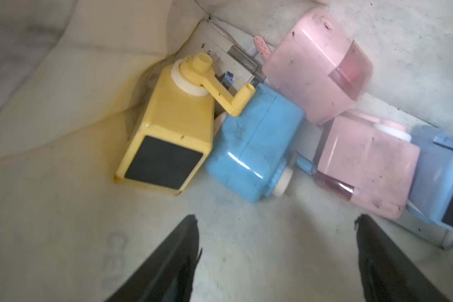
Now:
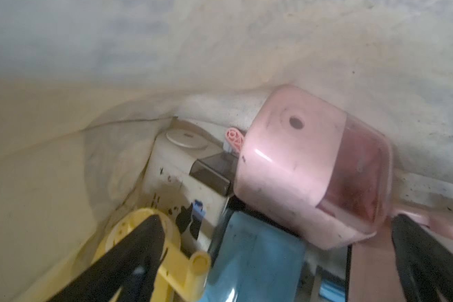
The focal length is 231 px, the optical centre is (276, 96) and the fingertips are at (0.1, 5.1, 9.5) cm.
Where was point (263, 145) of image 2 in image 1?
[308, 28]
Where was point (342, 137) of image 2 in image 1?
[350, 46]
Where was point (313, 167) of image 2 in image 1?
[335, 50]
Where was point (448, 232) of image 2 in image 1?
[389, 124]
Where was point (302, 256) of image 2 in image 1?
[300, 119]
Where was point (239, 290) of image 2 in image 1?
[258, 125]
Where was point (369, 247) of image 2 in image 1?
[346, 118]
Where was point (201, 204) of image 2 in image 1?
[232, 75]
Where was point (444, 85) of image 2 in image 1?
[418, 20]
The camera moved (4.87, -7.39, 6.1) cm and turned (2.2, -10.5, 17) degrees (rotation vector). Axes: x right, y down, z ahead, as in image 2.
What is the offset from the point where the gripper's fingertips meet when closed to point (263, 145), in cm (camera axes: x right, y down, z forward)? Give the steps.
In image 1: (308, 28)
Lens distortion: small, but non-square pixels can throw off triangulation
Estimated depth ≈ 11.3 cm
Right of the camera ≈ -0.6 cm
Down from the camera ≈ 2.2 cm
From the fingertips = (right, down, depth) − fingertips = (-0.6, 2.2, 11.3) − (0.1, 5.1, 9.5) = (-0.7, -2.9, 1.8) cm
Between the fingers? no
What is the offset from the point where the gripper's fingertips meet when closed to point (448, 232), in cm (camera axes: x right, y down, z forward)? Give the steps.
In image 1: (389, 124)
Lens distortion: small
Without the rotation = (389, 124) rotated by (-2.2, 10.5, -17) degrees = (452, 91)
Parallax in y = 91 − 232 = -141 px
Pixels from centre = 91 − 96 = -5 px
Depth = (focal length × move down − pixels from centre × move ahead) ÷ parallax = (231 × (-7.39) − (-5) × 6.1) ÷ (-141) = (-1707.09 − (-30.5)) ÷ (-141) = -1676.59 ÷ (-141) = 11.9 cm
Right of the camera ≈ 8.9 cm
Down from the camera ≈ 6.5 cm
From the fingertips = (right, down, depth) − fingertips = (8.9, 6.5, 11.9) − (0.1, 5.1, 9.5) = (8.8, 1.4, 2.4) cm
Between the fingers? no
